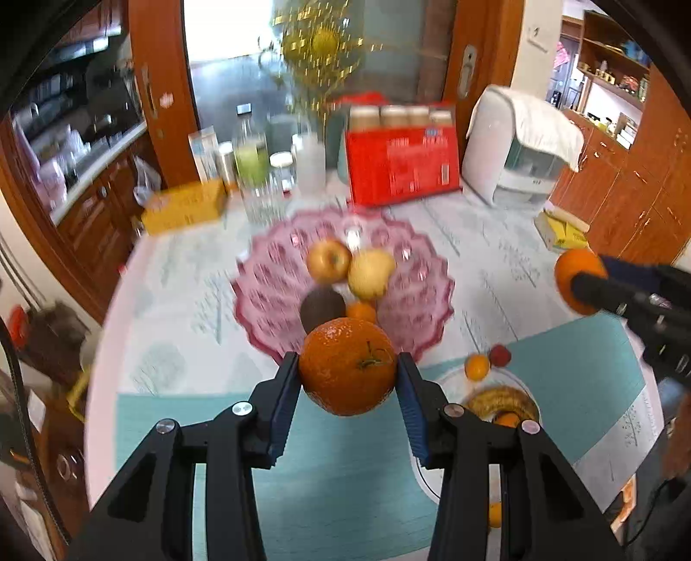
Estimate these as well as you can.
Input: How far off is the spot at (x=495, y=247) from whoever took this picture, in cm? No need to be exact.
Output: Approximately 47 centimetres
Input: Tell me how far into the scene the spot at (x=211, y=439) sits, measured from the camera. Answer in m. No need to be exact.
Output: Approximately 0.06 metres
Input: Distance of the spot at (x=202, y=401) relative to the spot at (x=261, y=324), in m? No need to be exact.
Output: Approximately 0.13 metres
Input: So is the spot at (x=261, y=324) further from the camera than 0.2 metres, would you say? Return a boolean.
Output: True
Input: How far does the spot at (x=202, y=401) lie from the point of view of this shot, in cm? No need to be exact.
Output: Approximately 28 centimetres
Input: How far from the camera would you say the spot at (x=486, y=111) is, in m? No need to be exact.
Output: Approximately 0.43 metres
